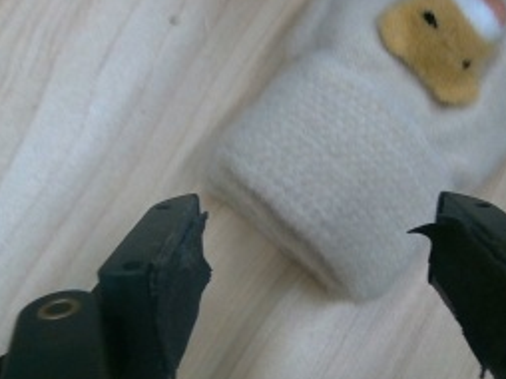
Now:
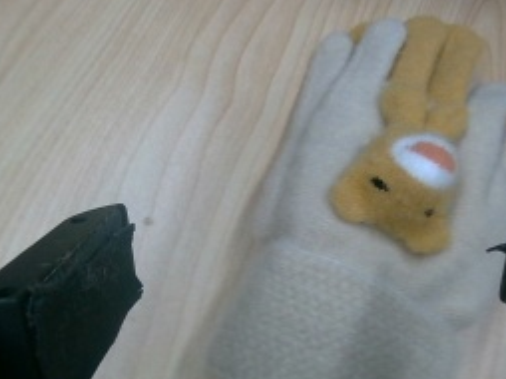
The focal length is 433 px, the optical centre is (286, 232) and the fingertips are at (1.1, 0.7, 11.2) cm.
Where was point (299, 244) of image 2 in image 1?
[339, 59]
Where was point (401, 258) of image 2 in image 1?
[427, 102]
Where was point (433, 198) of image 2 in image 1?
[476, 48]
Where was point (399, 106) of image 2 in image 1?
out of view
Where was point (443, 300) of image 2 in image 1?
[453, 152]
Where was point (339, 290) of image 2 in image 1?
[368, 109]
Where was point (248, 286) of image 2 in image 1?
[278, 87]
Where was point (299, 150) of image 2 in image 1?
out of view
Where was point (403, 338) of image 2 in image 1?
[412, 171]
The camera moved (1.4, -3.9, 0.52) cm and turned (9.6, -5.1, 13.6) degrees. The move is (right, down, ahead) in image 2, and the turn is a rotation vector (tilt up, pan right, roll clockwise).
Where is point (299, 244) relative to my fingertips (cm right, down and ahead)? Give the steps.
In image 1: (339, 59)
Lens distortion: small
Without the rotation = (339, 59) rotated by (-9.6, 5.1, -13.6) degrees = (342, 125)
Parallax in y = 125 - 244 = -119 px
Pixels from centre = 125 - 232 = -107 px
Depth = (focal length * move down - pixels from centre * move ahead) / parallax = (433 * (-3.9) - (-107) * 0.52) / (-119) = (-1688.7 - (-55.64)) / (-119) = -1633.06 / (-119) = 13.7 cm
Right of the camera = (x - centre x) * depth / focal length = (299 - 286) * 13.7 / 433 = 0.4 cm
Down from the camera = (y - centre y) * depth / focal length = (244 - 232) * 13.7 / 433 = 0.4 cm
From the fingertips = (right, down, depth) - fingertips = (0.4, 0.4, 13.7) - (1.1, 0.7, 11.2) = (-0.7, -0.3, 2.5) cm
Between the fingers? no
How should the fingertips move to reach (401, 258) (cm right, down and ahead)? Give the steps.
In image 1: (427, 102)
Lens distortion: small
Without the rotation = (427, 102) rotated by (-9.6, 5.1, -13.6) degrees = (438, 141)
Parallax in y = 141 - 258 = -117 px
Pixels from centre = 141 - 232 = -91 px
Depth = (focal length * move down - pixels from centre * move ahead) / parallax = (433 * (-3.9) - (-91) * 0.52) / (-117) = (-1688.7 - (-47.32)) / (-117) = -1641.38 / (-117) = 14.0 cm
Right of the camera = (x - centre x) * depth / focal length = (401 - 286) * 14.0 / 433 = 3.7 cm
Down from the camera = (y - centre y) * depth / focal length = (258 - 232) * 14.0 / 433 = 0.8 cm
From the fingertips = (right, down, depth) - fingertips = (3.7, 0.8, 14.0) - (1.1, 0.7, 11.2) = (2.6, 0.1, 2.8) cm
Between the fingers? no
